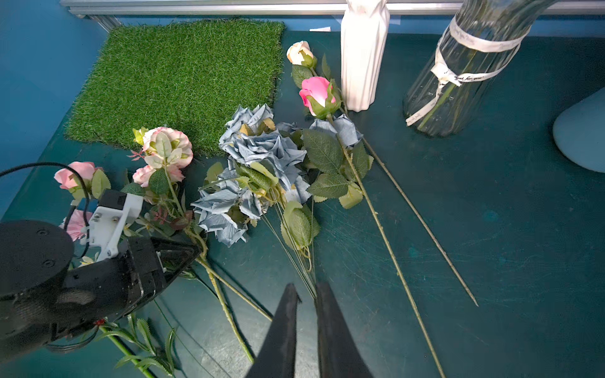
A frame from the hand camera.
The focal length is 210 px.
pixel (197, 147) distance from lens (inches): 16.0
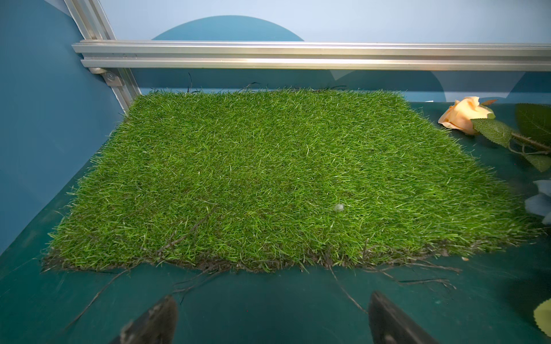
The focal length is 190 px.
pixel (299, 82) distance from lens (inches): 13.5
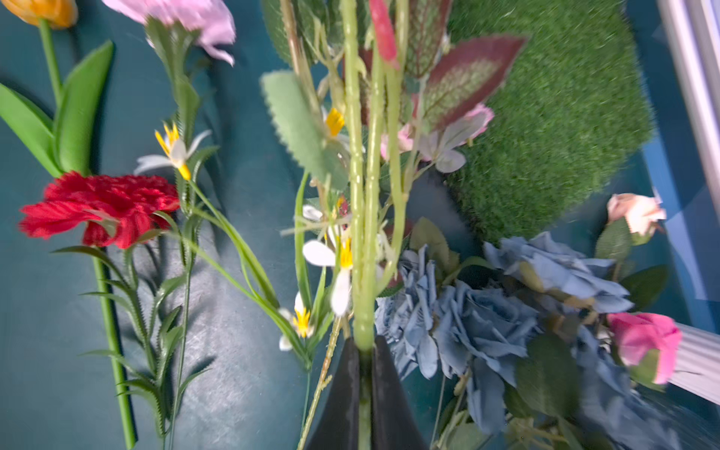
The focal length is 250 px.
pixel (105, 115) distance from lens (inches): 7.6
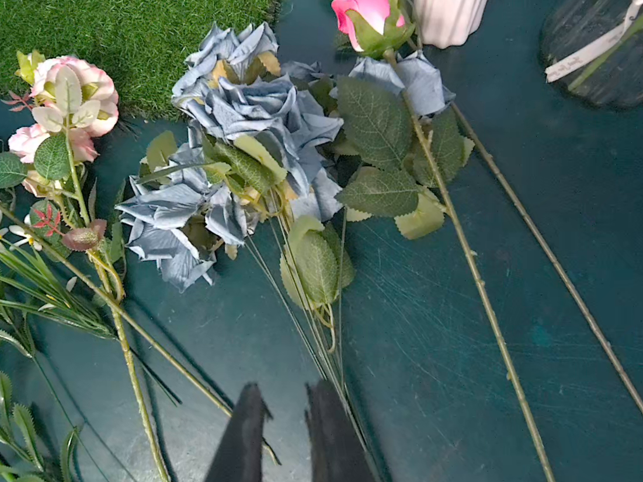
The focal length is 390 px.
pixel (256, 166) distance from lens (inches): 8.9
